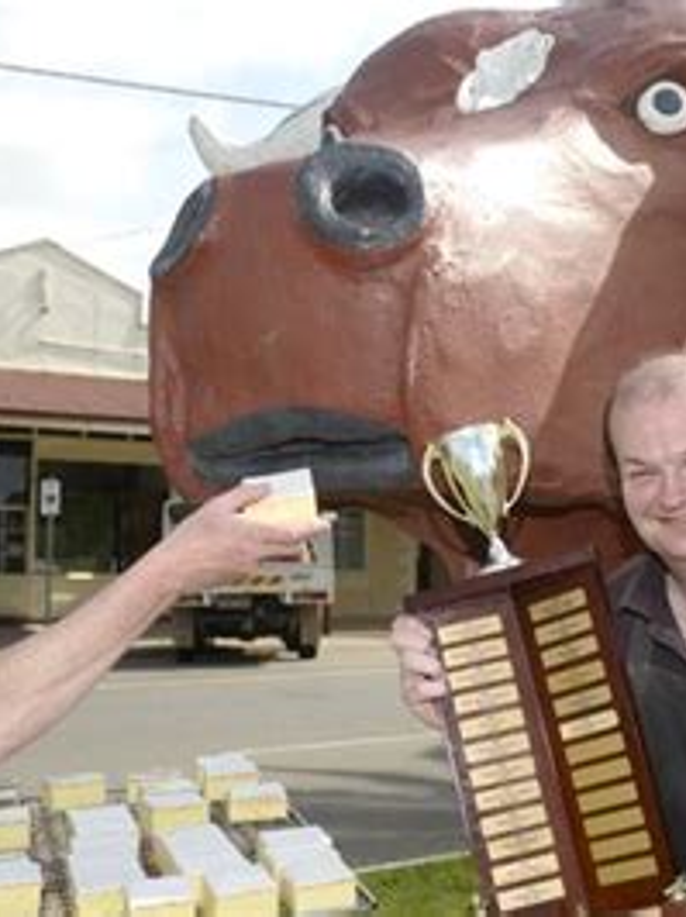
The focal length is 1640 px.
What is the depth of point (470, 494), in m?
1.88
